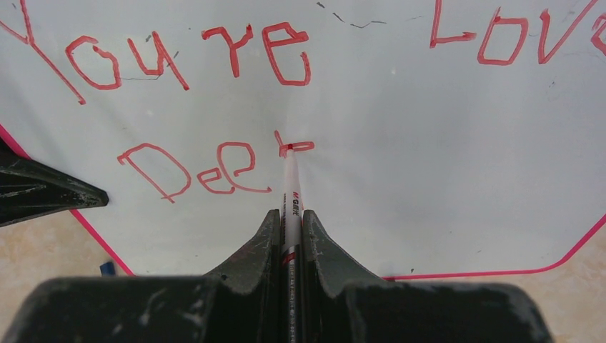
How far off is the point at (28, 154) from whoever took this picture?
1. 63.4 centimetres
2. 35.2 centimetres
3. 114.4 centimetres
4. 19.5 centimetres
4. 19.5 centimetres
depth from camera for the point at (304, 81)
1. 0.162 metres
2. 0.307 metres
1. 0.162 metres
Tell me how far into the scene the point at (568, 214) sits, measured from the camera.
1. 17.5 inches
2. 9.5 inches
2. 9.5 inches
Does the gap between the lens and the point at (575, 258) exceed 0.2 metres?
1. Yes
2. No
1. Yes
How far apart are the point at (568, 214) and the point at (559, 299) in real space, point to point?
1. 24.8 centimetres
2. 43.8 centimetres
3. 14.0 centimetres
3. 14.0 centimetres
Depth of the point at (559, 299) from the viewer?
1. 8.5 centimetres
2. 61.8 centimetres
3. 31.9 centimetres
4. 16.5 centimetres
3. 31.9 centimetres
